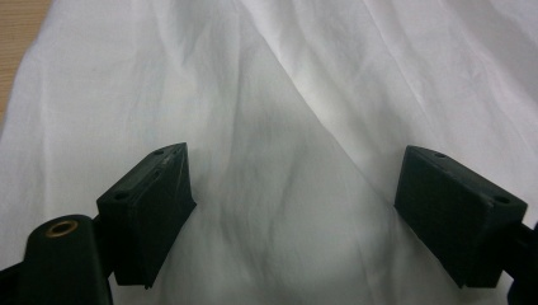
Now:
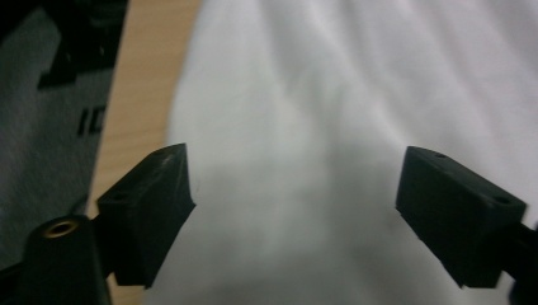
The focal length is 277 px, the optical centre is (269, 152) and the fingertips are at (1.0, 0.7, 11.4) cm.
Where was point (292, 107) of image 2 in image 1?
[194, 73]
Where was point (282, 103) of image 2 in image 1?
[182, 69]
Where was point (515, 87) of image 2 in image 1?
[449, 45]
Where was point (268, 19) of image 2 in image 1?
out of view
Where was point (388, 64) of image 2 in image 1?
[313, 20]
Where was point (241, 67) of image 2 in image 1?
[133, 25]
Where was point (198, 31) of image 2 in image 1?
out of view
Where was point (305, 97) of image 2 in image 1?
[209, 59]
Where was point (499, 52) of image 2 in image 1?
[432, 7]
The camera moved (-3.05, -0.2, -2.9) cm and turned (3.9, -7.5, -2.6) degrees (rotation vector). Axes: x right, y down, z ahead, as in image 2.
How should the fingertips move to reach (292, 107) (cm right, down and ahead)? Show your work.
In image 1: (194, 73)
Lens distortion: small
Without the rotation = (194, 73) rotated by (-3.9, 7.5, 2.6) degrees = (236, 92)
Shift in x = 236 − 292 = -56 px
Pixels from centre = 236 − 269 = -33 px
Depth = (focal length × move right − pixels from centre × move ahead) ÷ shift = (277 × (-3.05) − (-33) × (-2.9)) ÷ (-56) = (-844.85 − 95.7) ÷ (-56) = -940.55 ÷ (-56) = 16.8 cm
Right of the camera = (x − centre x) × depth ÷ focal length = (292 − 269) × 16.8 ÷ 277 = 1.4 cm
Down from the camera = (y − centre y) × depth ÷ focal length = (107 − 152) × 16.8 ÷ 277 = -2.7 cm
Offset = (right, down, depth) − fingertips = (1.4, -2.7, 16.8) − (1.0, 0.7, 11.4) = (0.4, -3.4, 5.4) cm
Is that point where the fingertips would close? no
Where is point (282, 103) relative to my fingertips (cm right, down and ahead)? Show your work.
In image 1: (182, 69)
Lens distortion: small
Without the rotation = (182, 69) rotated by (-3.9, 7.5, 2.6) degrees = (225, 89)
Shift in x = 225 − 282 = -57 px
Pixels from centre = 225 − 269 = -44 px
Depth = (focal length × move right − pixels from centre × move ahead) ÷ shift = (277 × (-3.05) − (-44) × (-2.9)) ÷ (-57) = (-844.85 − 127.6) ÷ (-57) = -972.45 ÷ (-57) = 17.1 cm
Right of the camera = (x − centre x) × depth ÷ focal length = (282 − 269) × 17.1 ÷ 277 = 0.8 cm
Down from the camera = (y − centre y) × depth ÷ focal length = (103 − 152) × 17.1 ÷ 277 = -3.0 cm
Offset = (right, down, depth) − fingertips = (0.8, -3.0, 17.1) − (1.0, 0.7, 11.4) = (-0.2, -3.7, 5.7) cm
Is that point where the fingertips would close? no
